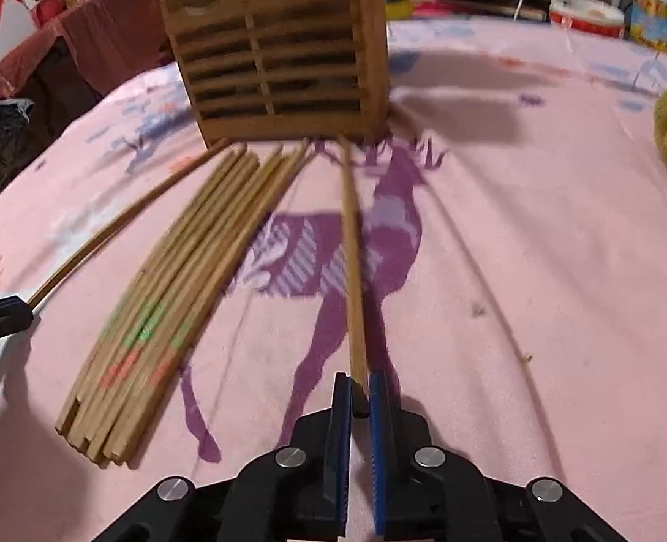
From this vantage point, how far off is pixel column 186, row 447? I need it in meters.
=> 0.127 m.
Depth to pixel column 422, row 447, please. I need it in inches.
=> 3.3 in.
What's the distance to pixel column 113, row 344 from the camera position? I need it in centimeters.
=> 16.4 cm.
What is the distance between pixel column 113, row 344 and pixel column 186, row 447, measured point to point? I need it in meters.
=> 0.072 m.
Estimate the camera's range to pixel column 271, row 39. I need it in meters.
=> 0.210 m.
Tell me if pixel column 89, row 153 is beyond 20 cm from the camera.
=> Yes.
